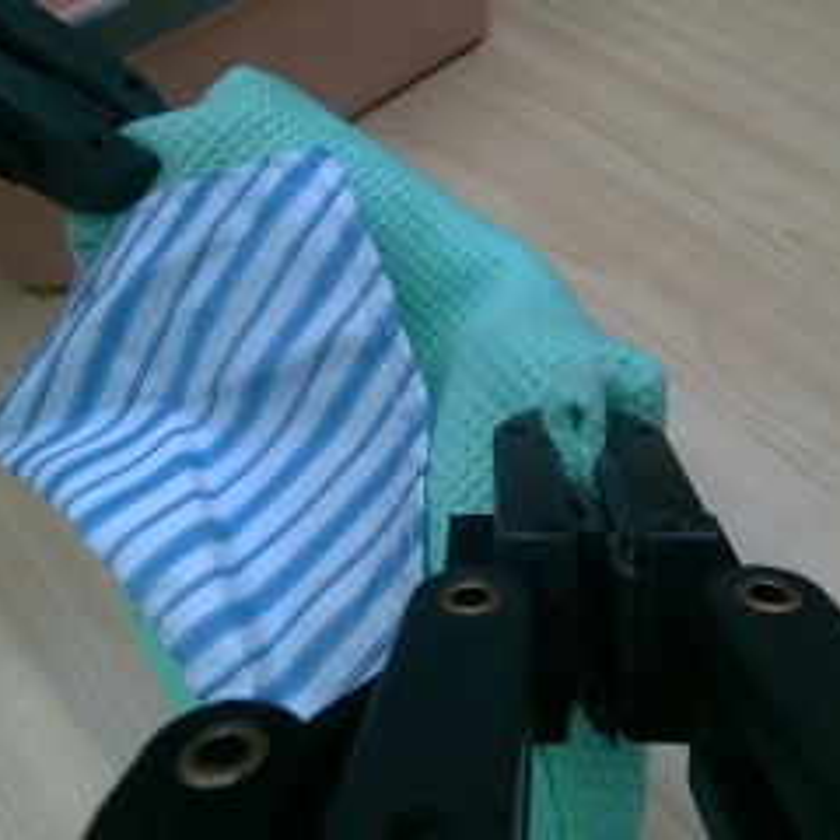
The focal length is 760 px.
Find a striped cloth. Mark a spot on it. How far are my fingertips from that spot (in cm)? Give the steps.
Where the fingertips would meet: pixel (565, 478), depth ≈ 11.2 cm
Striped cloth: pixel (211, 418), depth ≈ 13.1 cm
Ahead = object depth - fingertip depth = 13.1 - 11.2 = 1.9 cm
Right of the fingertips ≈ -6.0 cm
Down from the fingertips ≈ -0.9 cm
Total distance = √(ahead² + right² + down²) = √(1.9² + (-6.0)² + (-0.9)²) = 6.4 cm
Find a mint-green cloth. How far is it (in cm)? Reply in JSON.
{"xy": [516, 355], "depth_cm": 10.8}
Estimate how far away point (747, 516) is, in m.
0.231
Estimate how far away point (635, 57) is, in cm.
35.4
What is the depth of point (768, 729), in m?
0.057
